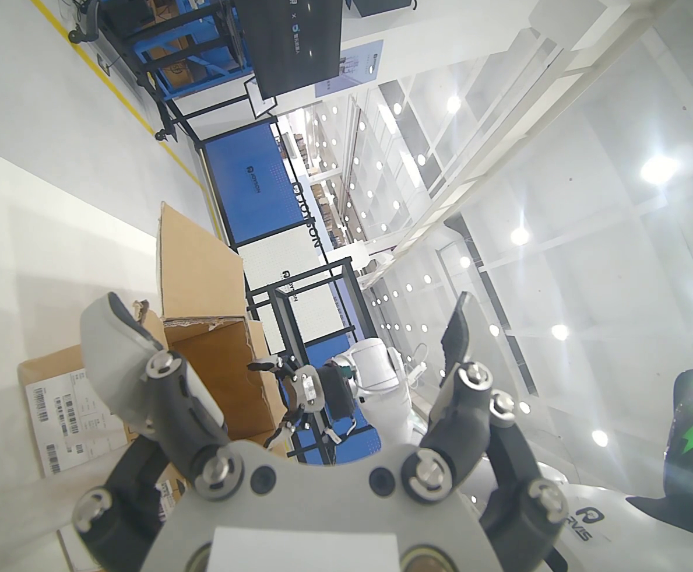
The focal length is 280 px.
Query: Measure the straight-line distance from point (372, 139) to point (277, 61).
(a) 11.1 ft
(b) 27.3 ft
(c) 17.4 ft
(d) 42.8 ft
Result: (a) 11.1 ft
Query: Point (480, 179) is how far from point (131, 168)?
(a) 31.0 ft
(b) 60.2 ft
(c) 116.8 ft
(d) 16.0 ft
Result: (d) 16.0 ft
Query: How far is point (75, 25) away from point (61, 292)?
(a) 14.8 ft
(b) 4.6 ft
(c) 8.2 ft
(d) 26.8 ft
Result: (c) 8.2 ft
